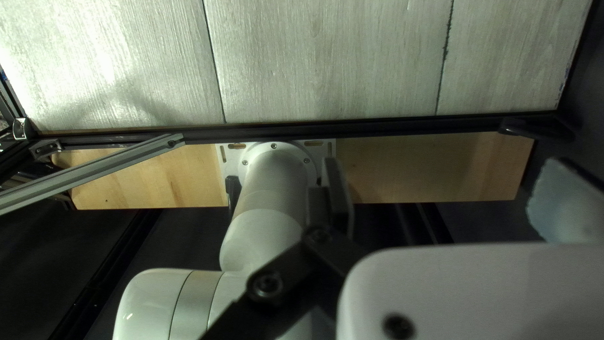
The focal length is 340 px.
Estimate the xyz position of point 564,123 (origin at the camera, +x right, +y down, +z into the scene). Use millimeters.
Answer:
(360, -61, 453)

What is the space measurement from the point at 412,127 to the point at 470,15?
0.500ft

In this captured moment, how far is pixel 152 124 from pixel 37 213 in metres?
0.655

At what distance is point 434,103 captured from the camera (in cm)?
46.7

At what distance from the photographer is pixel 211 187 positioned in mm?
573

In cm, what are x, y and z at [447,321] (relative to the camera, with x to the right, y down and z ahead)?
(2.9, 3.0, 6.6)

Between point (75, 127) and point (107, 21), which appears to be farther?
point (75, 127)

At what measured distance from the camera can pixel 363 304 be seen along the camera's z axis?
0.071m

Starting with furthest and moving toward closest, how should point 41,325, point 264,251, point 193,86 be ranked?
point 41,325 → point 193,86 → point 264,251

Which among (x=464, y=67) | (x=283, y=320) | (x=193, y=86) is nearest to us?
(x=283, y=320)

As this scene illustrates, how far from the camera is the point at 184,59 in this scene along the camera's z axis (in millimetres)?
460

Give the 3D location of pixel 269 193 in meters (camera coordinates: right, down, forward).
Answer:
(-0.034, 0.031, 0.405)

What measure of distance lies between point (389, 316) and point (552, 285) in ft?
0.119

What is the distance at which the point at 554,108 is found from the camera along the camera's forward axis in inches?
18.09

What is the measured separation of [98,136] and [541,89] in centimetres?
64.0

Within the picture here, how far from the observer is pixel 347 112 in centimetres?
48.4

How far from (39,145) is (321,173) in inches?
17.08

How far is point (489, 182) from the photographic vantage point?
0.528 m

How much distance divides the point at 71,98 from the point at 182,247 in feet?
1.580

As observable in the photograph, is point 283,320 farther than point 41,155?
No

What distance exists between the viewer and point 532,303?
0.068 m

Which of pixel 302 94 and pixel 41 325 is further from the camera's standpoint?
pixel 41 325

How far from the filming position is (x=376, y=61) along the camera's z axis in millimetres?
443
